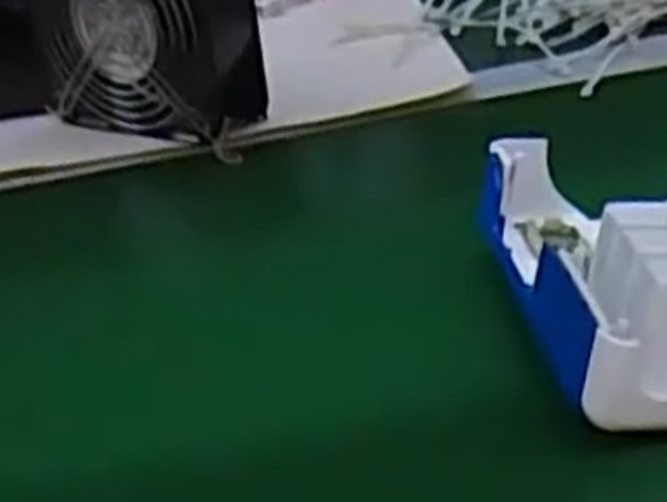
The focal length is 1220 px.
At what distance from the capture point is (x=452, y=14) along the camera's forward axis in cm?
91.1

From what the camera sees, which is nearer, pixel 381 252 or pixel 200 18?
pixel 200 18

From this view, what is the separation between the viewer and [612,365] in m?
0.49

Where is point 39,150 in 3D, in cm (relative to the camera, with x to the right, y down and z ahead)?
(-19.9, -6.8, 83.1)

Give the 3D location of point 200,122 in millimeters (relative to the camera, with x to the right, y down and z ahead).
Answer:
(-82, -79, 759)

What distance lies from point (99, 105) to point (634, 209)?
39.1 cm

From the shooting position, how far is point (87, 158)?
0.82 m

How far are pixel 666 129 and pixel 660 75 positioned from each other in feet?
0.14

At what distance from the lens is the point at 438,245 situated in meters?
0.82

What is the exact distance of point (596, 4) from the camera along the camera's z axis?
2.850ft

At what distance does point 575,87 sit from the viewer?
80.3cm

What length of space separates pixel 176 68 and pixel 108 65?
5.9cm

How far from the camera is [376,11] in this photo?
0.93 metres

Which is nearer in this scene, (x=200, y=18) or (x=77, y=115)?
(x=200, y=18)

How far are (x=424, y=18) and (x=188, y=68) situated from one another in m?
0.23

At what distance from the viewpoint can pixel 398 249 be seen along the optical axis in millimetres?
814

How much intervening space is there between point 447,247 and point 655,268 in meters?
0.32

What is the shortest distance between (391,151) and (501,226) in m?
0.21

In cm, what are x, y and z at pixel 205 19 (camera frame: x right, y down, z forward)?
(-7.5, -13.5, 72.8)

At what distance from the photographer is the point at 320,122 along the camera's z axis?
0.79 metres
